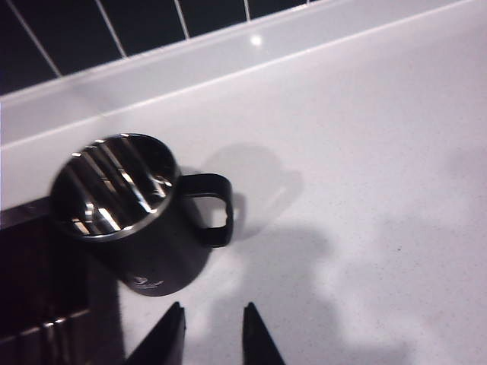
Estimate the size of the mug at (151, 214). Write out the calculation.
Real size ≈ 13.2 cm
Edges: (70, 158), (209, 254)
Apparent size = √((209 - 70)² + (254 - 158)²) = 169 px
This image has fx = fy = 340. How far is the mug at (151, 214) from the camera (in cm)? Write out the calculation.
Depth = focal length · real size / apparent size = 340 · 13.2 / 169 = 26.6 cm
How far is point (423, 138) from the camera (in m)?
0.350
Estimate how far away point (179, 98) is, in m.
0.442
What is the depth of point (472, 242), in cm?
28.0
